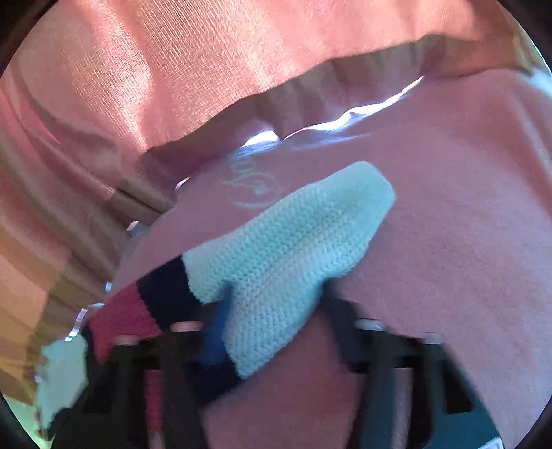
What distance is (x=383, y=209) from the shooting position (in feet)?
0.345

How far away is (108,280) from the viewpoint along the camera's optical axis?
0.672ft

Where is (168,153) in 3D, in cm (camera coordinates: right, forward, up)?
(-11.9, 21.1, 8.9)

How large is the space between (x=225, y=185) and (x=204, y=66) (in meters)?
0.123

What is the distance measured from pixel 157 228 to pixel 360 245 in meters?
0.193

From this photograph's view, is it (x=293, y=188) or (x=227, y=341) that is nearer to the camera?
(x=227, y=341)

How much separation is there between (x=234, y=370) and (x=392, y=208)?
132 millimetres

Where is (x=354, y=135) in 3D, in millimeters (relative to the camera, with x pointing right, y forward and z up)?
(76, 175, 90)

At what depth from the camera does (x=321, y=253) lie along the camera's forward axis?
102mm

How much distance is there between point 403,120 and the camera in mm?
159

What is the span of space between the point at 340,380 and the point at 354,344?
3.2 cm

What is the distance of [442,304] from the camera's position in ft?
0.248

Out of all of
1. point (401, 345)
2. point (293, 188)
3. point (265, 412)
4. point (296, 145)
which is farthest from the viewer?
point (296, 145)

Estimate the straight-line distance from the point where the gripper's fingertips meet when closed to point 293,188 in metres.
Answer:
0.079

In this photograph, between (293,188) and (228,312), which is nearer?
(228,312)

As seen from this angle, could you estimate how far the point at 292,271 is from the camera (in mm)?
104

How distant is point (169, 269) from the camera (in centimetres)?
13.8

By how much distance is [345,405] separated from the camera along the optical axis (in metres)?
0.070

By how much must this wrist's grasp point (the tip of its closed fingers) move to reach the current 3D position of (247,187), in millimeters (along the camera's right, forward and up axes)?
(-23, 53, 75)

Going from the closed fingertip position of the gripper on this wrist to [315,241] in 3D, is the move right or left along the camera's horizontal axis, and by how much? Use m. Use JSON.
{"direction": "right", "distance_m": 0.020}

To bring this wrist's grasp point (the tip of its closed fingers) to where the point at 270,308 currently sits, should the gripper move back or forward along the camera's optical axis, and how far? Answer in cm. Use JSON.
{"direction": "back", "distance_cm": 2.9}

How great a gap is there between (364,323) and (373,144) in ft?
0.488

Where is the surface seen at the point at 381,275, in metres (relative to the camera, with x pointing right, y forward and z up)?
(0.057, 0.101, -0.023)

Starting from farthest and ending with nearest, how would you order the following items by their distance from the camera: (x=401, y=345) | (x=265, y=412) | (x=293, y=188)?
(x=293, y=188)
(x=265, y=412)
(x=401, y=345)

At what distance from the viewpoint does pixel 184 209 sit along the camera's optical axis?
0.199 meters

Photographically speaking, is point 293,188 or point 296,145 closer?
point 293,188

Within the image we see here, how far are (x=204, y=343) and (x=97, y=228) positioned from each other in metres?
0.231
